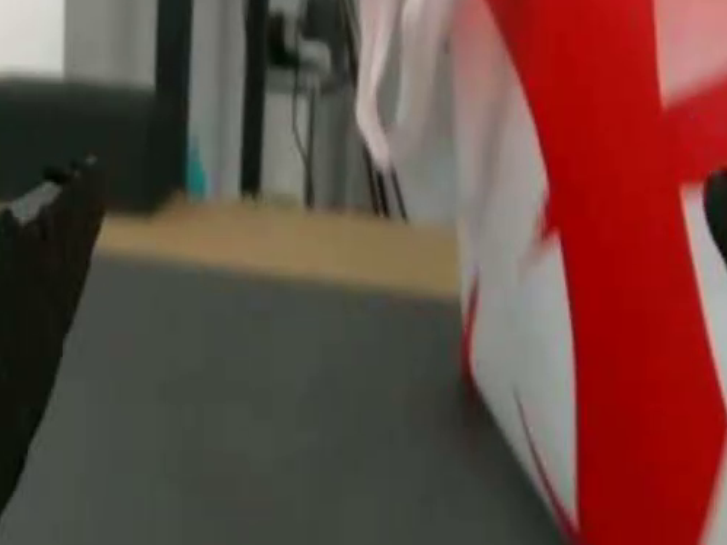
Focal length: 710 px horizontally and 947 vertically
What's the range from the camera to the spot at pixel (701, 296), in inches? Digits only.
8.2
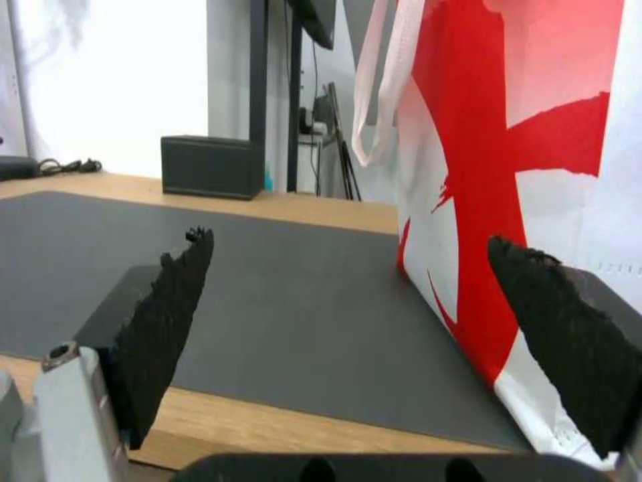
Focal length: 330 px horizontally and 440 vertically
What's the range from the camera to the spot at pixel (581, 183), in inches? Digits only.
7.1
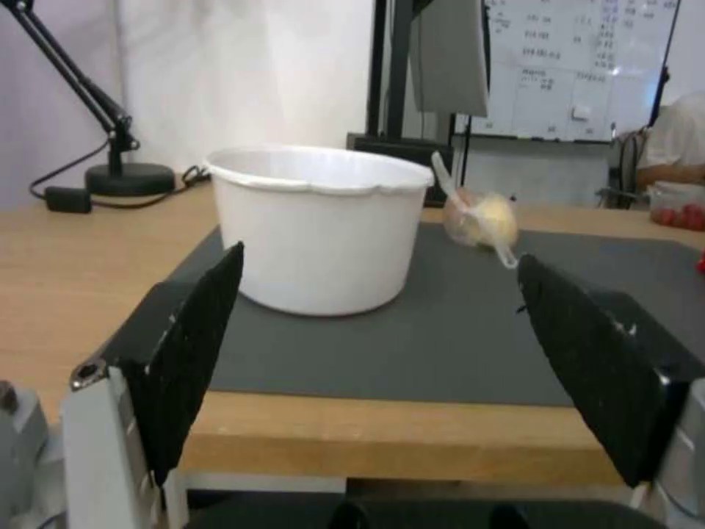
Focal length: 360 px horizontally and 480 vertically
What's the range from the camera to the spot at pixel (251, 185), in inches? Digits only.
11.0
